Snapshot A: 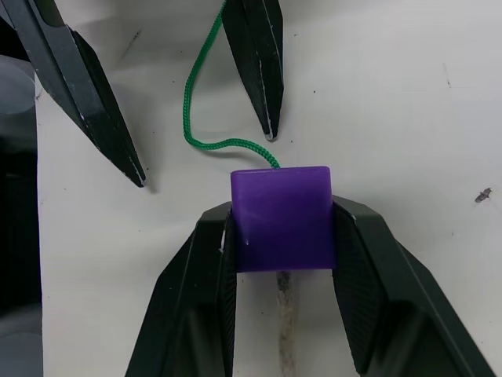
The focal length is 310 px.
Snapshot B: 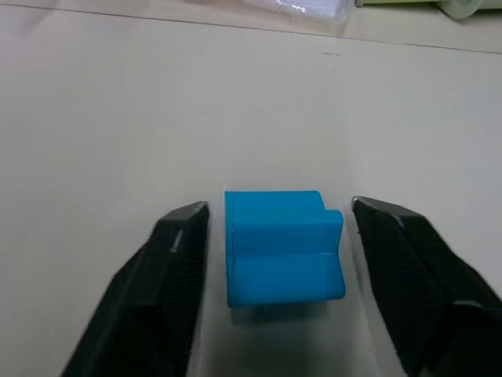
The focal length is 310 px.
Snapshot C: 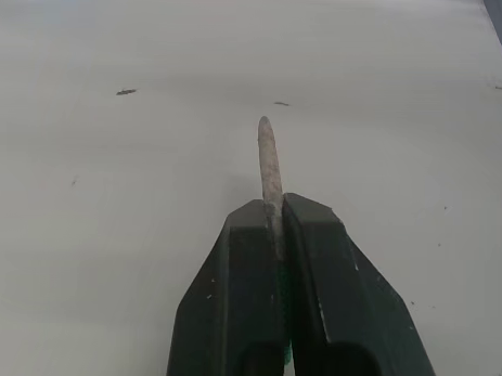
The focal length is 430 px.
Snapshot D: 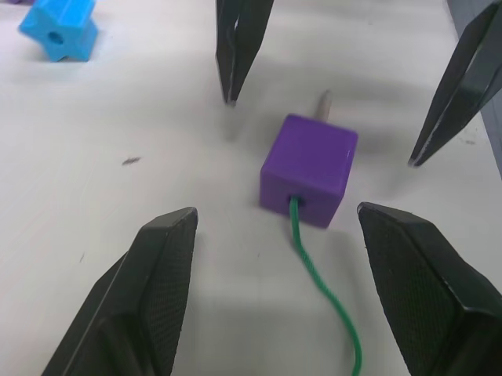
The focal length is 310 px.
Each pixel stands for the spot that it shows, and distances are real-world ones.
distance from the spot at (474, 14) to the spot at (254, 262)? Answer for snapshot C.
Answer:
0.217 metres
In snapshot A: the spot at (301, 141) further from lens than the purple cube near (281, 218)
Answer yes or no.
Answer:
yes
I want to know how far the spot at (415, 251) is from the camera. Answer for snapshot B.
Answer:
0.066 metres
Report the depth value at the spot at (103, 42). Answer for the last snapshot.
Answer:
0.184 metres
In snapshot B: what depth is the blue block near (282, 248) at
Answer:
0.083 metres
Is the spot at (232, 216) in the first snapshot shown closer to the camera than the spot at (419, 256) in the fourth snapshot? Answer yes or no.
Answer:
no
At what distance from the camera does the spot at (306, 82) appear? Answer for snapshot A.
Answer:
0.118 metres
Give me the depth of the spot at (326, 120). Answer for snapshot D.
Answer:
0.146 metres
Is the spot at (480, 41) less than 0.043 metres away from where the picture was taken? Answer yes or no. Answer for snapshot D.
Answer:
no
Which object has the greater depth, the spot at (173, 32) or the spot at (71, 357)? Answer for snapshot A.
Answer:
the spot at (173, 32)
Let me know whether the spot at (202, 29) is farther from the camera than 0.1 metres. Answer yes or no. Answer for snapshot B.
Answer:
yes
